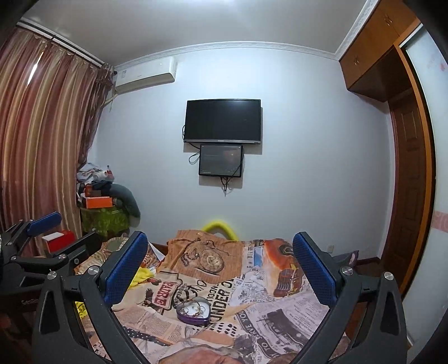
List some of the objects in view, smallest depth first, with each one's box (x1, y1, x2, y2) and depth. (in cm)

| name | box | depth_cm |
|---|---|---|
| purple heart-shaped box | [176, 297, 211, 326] | 39.6 |
| orange box | [85, 196, 113, 209] | 135.0 |
| green storage bin | [80, 206, 130, 240] | 145.7 |
| black wall-mounted television | [184, 99, 262, 144] | 151.3 |
| white air conditioner | [116, 57, 177, 94] | 154.3 |
| small black monitor | [199, 144, 243, 177] | 156.0 |
| yellow curved tube | [201, 220, 238, 241] | 160.9 |

